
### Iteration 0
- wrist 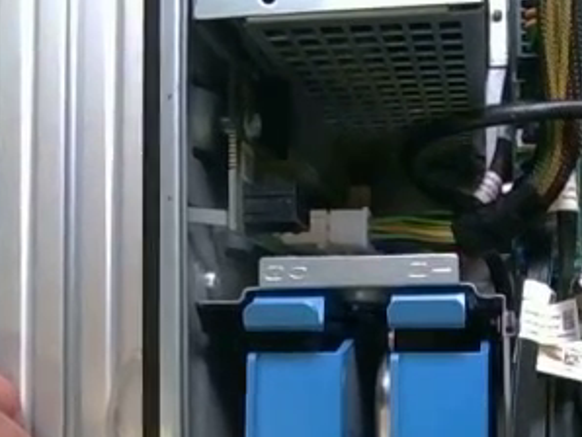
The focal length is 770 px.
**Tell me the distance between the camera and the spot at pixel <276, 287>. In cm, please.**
17.4


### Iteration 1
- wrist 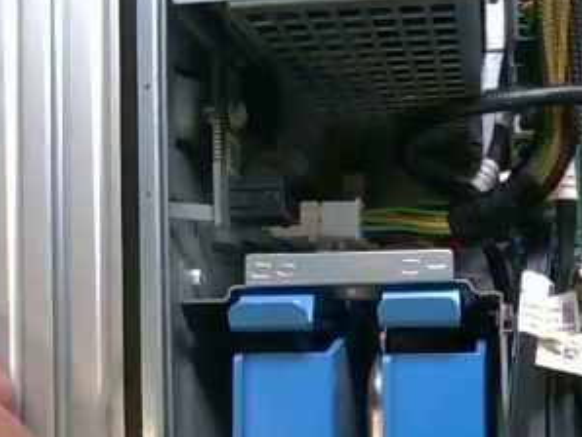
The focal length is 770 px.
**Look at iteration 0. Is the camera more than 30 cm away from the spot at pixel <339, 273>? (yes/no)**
no

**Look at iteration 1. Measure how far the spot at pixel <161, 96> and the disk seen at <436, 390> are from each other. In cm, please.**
8.3


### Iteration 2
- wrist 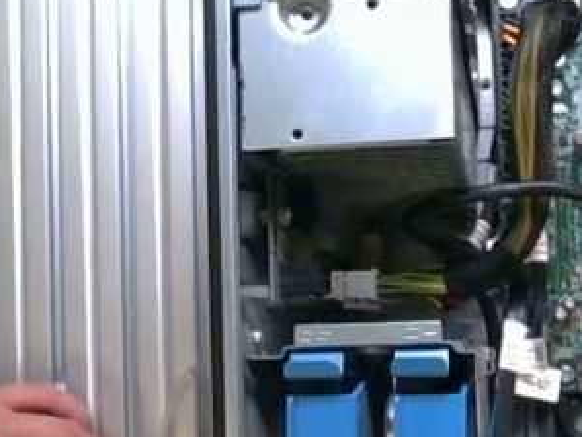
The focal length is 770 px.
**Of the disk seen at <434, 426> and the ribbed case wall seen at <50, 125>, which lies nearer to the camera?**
disk

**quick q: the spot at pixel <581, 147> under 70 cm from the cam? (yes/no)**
yes

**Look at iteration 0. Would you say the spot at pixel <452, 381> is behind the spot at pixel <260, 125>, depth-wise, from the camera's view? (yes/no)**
no

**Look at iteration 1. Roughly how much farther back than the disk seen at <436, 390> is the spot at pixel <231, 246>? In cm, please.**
4.0


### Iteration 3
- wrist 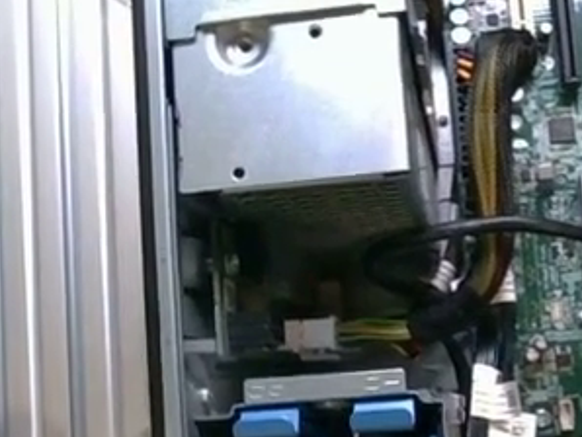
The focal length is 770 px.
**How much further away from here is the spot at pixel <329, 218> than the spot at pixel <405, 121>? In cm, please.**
4.5

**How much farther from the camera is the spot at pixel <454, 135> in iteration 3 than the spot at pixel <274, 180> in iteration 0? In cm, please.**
15.5


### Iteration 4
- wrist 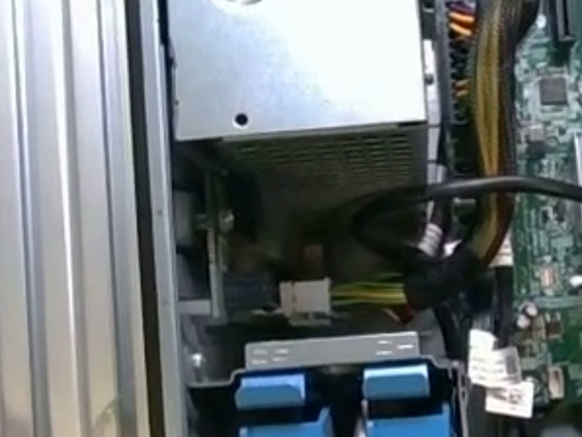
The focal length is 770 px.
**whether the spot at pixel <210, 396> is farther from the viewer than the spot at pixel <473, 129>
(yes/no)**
no

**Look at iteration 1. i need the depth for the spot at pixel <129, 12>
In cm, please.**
17.0

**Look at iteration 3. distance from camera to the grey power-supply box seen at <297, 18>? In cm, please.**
22.0

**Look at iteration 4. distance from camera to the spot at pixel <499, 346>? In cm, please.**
27.0

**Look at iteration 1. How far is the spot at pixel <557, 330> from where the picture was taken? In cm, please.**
22.5

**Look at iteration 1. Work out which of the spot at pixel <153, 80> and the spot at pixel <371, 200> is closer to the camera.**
spot at pixel <153, 80>

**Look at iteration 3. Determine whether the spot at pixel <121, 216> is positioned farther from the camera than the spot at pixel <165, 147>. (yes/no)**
yes

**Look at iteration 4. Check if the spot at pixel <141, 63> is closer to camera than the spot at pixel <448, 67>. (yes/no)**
yes

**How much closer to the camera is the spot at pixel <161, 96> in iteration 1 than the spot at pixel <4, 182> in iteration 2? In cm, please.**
29.3

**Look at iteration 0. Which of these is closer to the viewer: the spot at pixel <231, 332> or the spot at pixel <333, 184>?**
spot at pixel <231, 332>

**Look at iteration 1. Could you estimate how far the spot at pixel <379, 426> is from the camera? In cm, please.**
16.0

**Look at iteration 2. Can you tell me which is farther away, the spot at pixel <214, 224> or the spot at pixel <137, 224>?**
spot at pixel <137, 224>

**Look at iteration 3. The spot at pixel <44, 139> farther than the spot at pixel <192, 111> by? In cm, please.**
21.2

